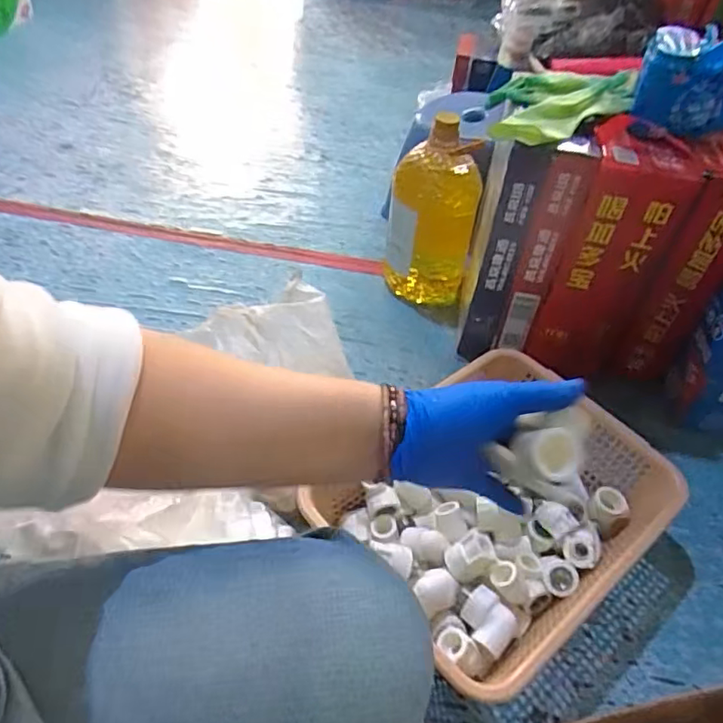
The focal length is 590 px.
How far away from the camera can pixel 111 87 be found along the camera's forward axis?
71.31 inches

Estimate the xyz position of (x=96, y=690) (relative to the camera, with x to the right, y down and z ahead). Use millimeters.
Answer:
(-124, 154, 276)

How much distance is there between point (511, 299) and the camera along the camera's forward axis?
1.002m

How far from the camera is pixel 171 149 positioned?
1565 mm

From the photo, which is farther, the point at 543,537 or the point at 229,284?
the point at 229,284

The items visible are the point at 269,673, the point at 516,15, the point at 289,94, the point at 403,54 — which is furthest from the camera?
the point at 403,54

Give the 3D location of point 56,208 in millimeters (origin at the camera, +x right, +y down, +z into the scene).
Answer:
(-694, -348, 1346)

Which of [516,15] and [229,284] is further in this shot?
[516,15]

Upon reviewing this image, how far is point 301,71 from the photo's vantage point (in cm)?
198.3

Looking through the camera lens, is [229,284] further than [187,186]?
No

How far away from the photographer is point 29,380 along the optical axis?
254 millimetres

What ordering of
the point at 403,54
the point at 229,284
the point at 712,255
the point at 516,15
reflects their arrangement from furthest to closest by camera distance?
1. the point at 403,54
2. the point at 516,15
3. the point at 229,284
4. the point at 712,255

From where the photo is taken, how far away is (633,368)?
108.1 centimetres

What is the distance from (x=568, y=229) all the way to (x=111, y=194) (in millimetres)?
1069

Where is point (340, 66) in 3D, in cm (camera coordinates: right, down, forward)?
(-7.3, -103.0, 206.3)

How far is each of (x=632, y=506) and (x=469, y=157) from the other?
2.019 feet

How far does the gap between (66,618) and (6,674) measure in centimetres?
3.3

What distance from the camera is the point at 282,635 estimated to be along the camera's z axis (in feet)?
0.921

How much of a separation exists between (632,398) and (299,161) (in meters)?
1.025

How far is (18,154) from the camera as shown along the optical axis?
1492mm

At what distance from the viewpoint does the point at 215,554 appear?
33.2 centimetres

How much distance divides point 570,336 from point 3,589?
3.020ft

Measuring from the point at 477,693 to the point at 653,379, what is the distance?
705mm
